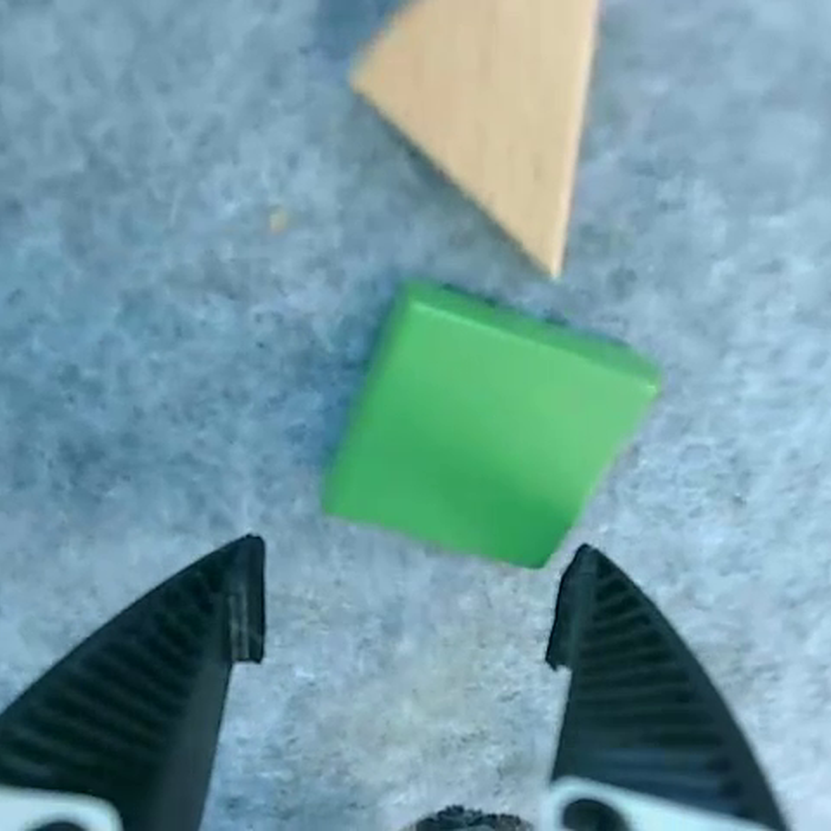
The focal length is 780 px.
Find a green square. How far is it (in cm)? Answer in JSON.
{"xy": [492, 416], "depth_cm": 10.1}
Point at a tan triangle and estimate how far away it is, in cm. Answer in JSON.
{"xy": [480, 78], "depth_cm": 7.8}
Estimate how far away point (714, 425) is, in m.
0.111
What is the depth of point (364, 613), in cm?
13.3
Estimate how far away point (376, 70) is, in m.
0.078
